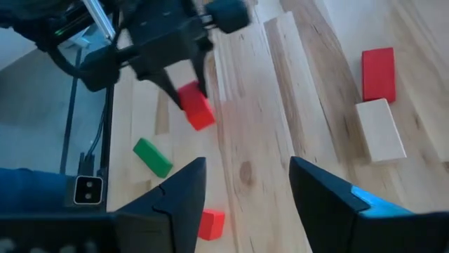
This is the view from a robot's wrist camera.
**Question:** From the camera, how far is the red cube seen at column 195, row 105, in m?
**Answer:** 0.284 m

**Question:** What's the overall length of the red cube seen at column 195, row 105, in m?
**Answer:** 0.062 m

**Question:** Which is further into the scene, the green block seen at column 145, row 150 or the red block seen at column 377, row 58?
**Answer:** The green block

**Question:** If you measured the plain wood block seen at column 379, row 130 with a tape, what would you get along its longest side, in m?
**Answer:** 0.060 m

**Question:** Estimate depth: the plain wood block seen at column 379, row 130. I need it in m.
**Answer:** 0.221 m

**Question:** Tell me the width of the red cube seen at column 195, row 105 in the real world. I need it in m.
**Answer:** 0.032 m

**Question:** Say how far the plain wood block seen at column 379, row 130 is from the red cube seen at column 195, row 105. I need it in m.
**Answer:** 0.202 m

